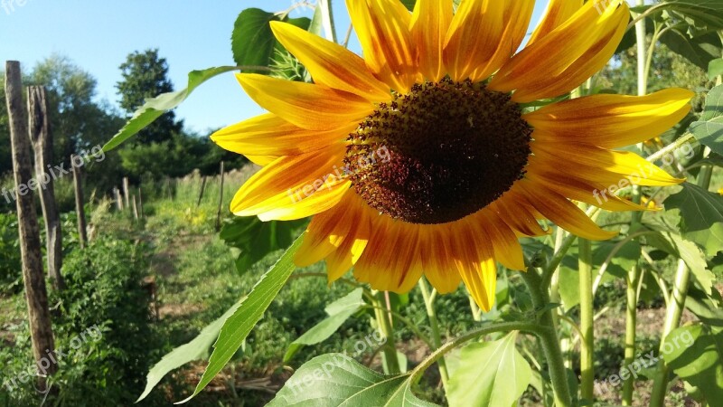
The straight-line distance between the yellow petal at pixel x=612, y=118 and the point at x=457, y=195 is 8 centimeters.
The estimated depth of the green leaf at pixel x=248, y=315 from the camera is 41 centimeters.
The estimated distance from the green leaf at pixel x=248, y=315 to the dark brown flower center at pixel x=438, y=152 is 12 centimeters.
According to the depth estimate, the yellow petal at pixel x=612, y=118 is 38 centimeters from the camera.
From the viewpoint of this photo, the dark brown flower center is 41 centimeters away.
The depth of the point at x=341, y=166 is 43 centimeters.
